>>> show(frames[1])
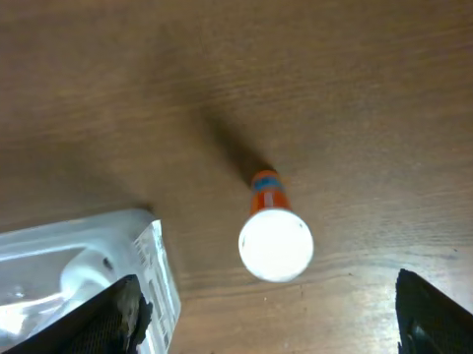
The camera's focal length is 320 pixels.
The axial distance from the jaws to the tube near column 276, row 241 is 4.9 centimeters.
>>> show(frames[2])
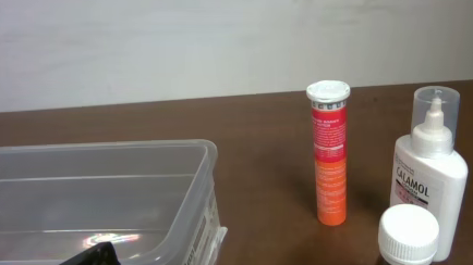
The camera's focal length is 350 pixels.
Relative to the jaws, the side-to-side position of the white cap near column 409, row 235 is 5.9 centimeters to the right.
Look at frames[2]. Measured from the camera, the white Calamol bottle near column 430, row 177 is 24.9 centimeters away.
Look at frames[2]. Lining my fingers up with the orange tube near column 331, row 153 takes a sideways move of 3.4 centimeters to the right.
